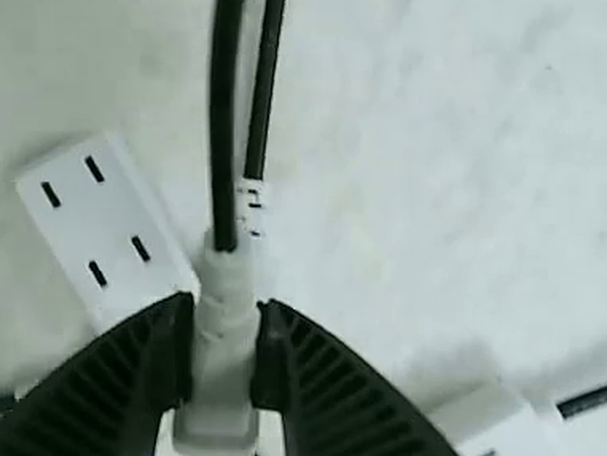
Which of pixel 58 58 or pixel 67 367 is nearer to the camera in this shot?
pixel 67 367

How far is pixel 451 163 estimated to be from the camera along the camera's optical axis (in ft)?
0.673

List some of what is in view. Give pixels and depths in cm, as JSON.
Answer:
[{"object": "white tabletop", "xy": [529, 90], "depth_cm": 20.6}, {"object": "white plug", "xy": [214, 412], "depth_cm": 12.3}, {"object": "white outlet block", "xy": [96, 231], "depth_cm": 19.2}, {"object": "white connector", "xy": [496, 432], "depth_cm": 19.4}]

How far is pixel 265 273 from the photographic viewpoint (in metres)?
0.199

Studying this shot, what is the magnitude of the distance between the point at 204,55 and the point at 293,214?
0.162 ft

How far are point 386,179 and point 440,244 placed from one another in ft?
0.078

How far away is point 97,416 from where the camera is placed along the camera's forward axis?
97mm

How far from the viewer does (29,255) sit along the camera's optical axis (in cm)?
19.0

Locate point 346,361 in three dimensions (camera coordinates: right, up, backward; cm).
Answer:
(0.7, -2.1, -11.5)

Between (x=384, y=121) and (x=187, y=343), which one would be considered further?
(x=384, y=121)

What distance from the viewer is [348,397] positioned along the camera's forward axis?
0.348 ft

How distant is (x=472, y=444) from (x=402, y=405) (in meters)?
0.099

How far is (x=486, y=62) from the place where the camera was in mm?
204

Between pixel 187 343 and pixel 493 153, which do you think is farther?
pixel 493 153

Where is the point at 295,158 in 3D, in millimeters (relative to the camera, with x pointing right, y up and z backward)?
(-2, 19, -199)

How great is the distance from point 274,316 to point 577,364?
0.398ft

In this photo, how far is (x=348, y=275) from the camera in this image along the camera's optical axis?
0.665ft

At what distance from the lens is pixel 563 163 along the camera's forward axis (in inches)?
8.24
